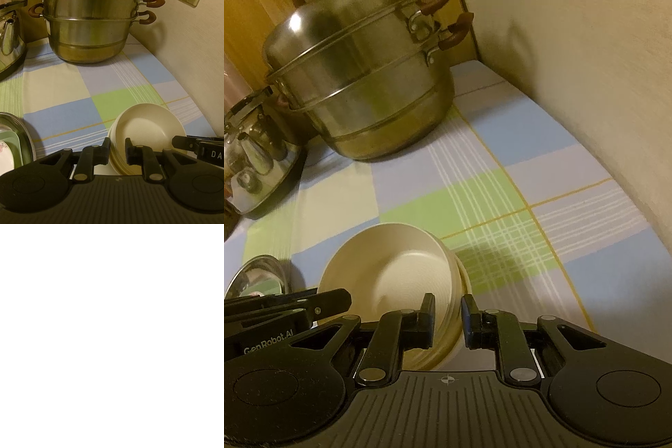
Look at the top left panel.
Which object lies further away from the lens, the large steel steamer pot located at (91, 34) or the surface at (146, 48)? That would be the surface at (146, 48).
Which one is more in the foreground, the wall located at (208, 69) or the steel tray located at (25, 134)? The steel tray is nearer the lens.
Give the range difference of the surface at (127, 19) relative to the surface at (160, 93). Just about -3.2 in.
